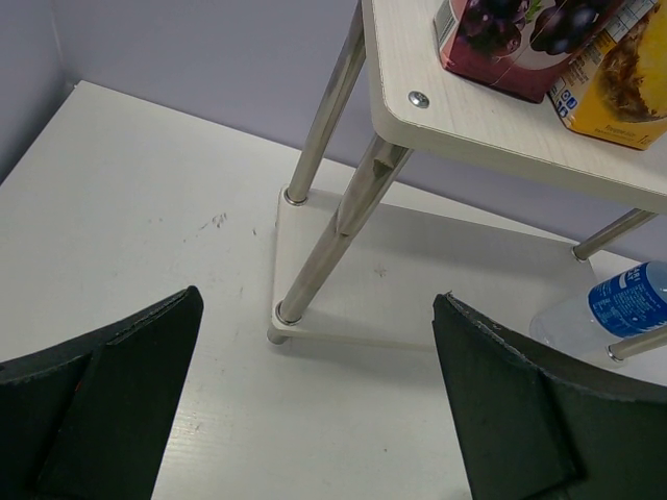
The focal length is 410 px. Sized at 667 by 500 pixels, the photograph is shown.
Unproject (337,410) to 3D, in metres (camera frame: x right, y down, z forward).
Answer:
(0.006, 0.180, 0.462)

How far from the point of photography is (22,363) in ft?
0.268

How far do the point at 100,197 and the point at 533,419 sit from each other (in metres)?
0.545

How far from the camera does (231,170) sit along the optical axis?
1.931ft

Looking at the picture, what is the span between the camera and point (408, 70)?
8.66 inches

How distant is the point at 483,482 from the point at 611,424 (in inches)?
2.25

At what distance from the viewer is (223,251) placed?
20.38 inches

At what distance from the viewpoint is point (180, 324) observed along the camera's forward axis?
0.429 feet

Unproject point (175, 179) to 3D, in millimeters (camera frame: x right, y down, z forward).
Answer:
(-211, -99, 549)

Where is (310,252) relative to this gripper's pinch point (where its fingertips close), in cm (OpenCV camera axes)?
(-2.0, -1.8, 33.0)

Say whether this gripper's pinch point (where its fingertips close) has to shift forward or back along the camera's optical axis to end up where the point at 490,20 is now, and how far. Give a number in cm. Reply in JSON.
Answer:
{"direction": "forward", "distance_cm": 5.8}

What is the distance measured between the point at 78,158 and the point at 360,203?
43.6cm

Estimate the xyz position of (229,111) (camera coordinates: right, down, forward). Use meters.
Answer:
(-0.154, -0.212, 0.612)

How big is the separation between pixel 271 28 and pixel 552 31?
1.288 feet

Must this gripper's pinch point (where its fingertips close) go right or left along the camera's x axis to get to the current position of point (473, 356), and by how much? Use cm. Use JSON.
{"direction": "right", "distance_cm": 4.3}

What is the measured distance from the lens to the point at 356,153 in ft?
2.135

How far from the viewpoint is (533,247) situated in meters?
0.615

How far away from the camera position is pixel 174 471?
1.260 feet

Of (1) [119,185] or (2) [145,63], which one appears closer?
(1) [119,185]

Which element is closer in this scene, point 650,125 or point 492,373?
point 492,373

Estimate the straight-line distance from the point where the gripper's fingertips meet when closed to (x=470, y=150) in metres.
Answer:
0.122

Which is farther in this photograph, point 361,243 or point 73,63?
point 73,63

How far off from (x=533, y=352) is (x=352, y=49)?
12.80 inches

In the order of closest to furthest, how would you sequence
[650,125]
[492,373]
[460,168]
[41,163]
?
[492,373] < [650,125] < [41,163] < [460,168]

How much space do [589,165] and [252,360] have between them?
1.220ft

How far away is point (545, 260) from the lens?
60.8 centimetres

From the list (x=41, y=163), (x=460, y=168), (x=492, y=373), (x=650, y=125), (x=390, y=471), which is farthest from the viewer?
(x=460, y=168)
